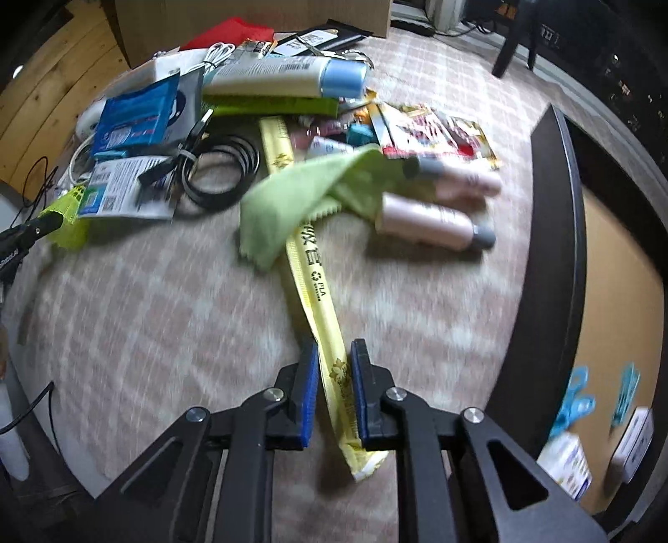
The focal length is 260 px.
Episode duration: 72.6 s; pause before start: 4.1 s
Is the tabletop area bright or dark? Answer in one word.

Bright

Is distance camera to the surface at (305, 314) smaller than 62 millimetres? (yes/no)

No.

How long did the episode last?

The episode lasted 72.6 s.

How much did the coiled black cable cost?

The photo can't tell me what the cable cost.

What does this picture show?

A dark two-jawed gripper reaches over a cloth-covered table toward a long yellow wrapper, with a pile of packets, tubes, cables and a green cloth behind it and a dark-rimmed container on the right.

